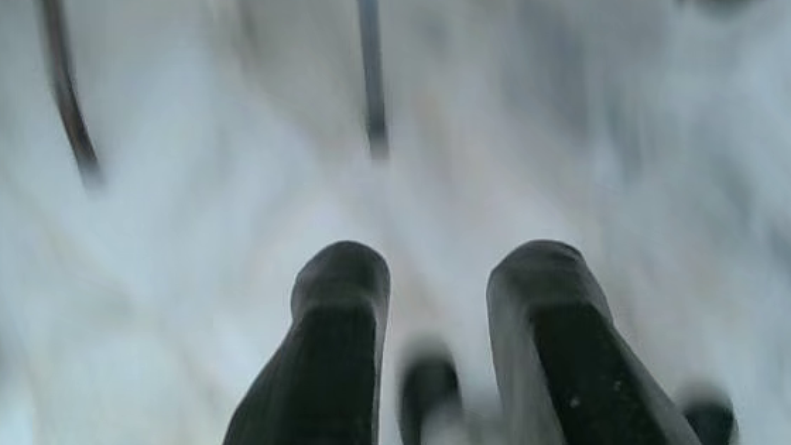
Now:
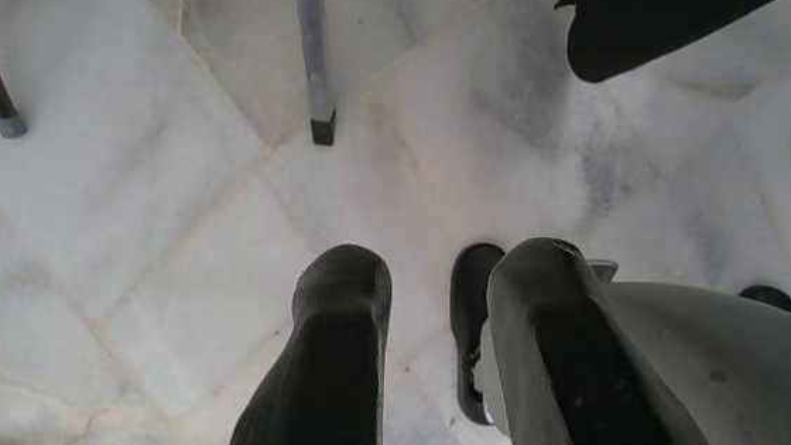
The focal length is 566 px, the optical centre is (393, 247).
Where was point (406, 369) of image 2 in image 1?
hidden
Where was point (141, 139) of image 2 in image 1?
[210, 156]
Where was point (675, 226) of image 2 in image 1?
[701, 156]
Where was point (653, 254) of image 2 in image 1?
[689, 183]
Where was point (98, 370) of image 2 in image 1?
[194, 386]
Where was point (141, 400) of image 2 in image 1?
hidden
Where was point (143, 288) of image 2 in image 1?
[230, 296]
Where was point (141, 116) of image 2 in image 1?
[208, 135]
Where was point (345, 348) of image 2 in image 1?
on the gripper
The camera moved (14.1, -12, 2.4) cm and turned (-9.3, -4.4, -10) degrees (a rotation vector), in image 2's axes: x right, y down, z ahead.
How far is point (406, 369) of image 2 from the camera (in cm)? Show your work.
In image 1: hidden, so can't triangulate
Estimated depth ≈ 59.8 cm
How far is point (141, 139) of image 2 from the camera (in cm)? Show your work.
In image 1: (210, 156)
Lens distortion: small
With the camera's turn undone = (210, 156) rotated by (9.3, 4.4, 10) degrees = (277, 34)
Shift in x = 277 - 141 = 136 px
Pixels from centre = 277 - 393 = -116 px
Depth = (focal length · move right - pixels from centre · move ahead) / shift = (566 · 14.1 - (-116) · 2.4) / 136 = (7980.6 - (-278.4)) / 136 = 8259 / 136 = 60.7 cm
